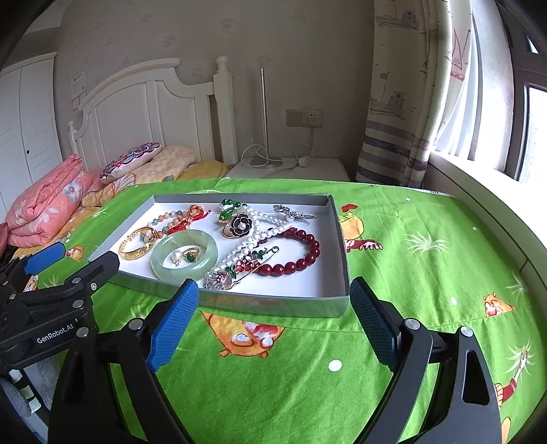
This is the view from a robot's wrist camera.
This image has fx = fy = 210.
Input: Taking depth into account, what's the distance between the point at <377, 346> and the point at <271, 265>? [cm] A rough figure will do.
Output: Around 16 cm.
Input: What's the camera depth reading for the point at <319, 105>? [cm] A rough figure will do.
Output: About 87 cm from the camera.
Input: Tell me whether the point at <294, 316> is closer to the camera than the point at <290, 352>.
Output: no
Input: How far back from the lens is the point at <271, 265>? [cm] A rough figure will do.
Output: The point at <271, 265> sits about 22 cm away.
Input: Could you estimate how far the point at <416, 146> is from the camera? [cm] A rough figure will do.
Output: Somewhere near 43 cm.
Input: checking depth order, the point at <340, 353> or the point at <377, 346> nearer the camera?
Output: The point at <377, 346>, it seems.
